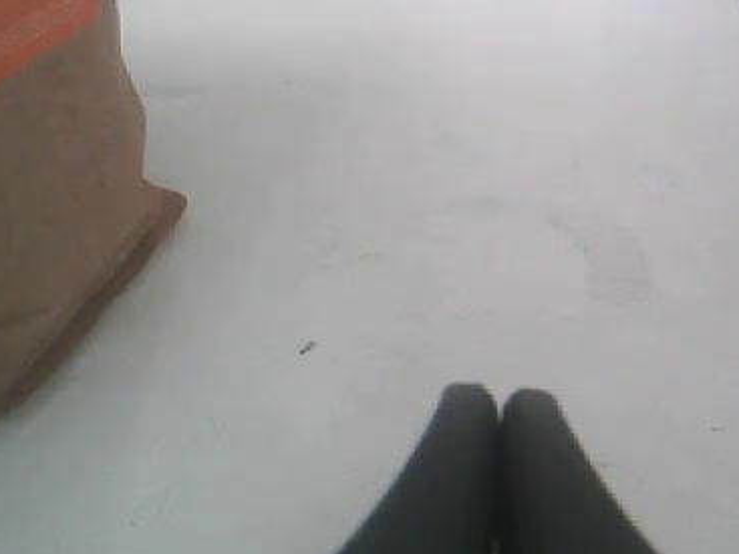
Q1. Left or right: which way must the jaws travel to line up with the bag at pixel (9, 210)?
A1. left

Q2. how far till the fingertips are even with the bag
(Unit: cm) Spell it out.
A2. eighteen centimetres

